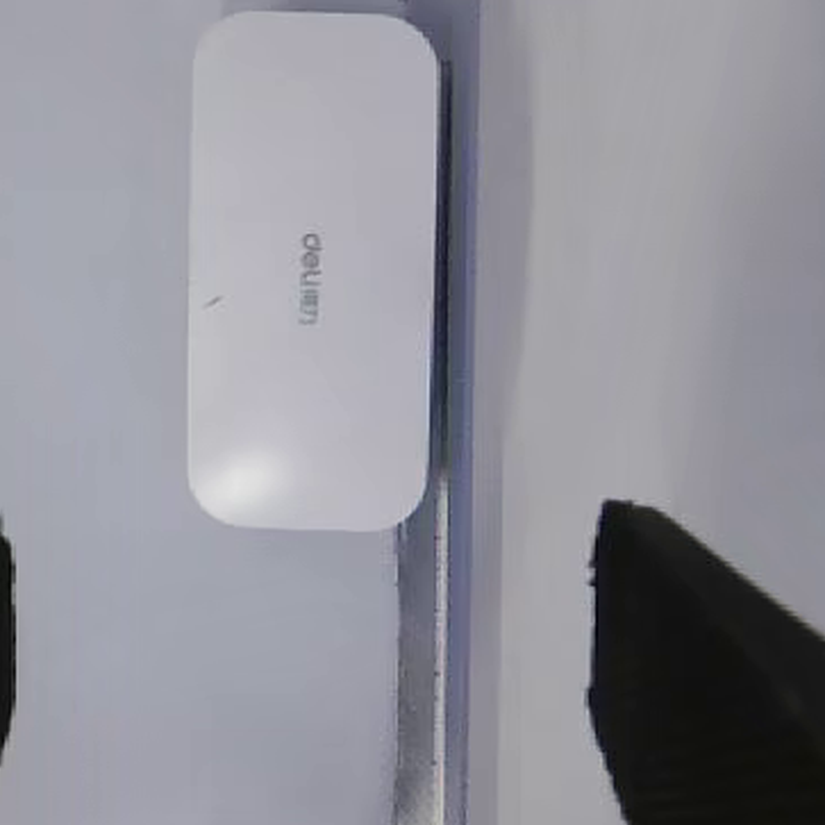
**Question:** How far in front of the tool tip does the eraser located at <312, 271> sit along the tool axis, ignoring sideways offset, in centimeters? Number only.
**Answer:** 16.2

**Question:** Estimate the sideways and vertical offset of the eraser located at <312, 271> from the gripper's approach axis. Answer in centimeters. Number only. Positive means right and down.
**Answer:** [0.6, 2.6]

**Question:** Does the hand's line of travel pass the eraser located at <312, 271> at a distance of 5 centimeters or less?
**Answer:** Yep

